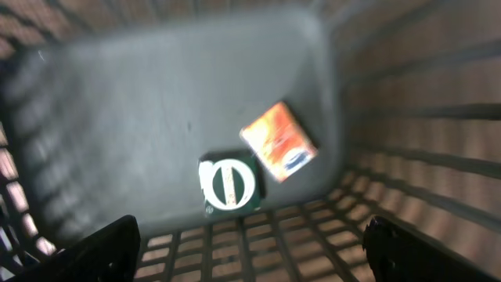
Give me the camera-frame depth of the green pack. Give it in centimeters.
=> 28.9 centimetres
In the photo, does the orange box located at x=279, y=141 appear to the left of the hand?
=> No
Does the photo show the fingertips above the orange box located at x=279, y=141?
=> No
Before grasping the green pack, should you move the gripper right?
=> No
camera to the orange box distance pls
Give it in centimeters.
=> 29.6 centimetres
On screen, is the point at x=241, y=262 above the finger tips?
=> No
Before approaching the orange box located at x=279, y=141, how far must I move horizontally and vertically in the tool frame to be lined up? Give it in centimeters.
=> Right 3.2 centimetres; down 5.8 centimetres
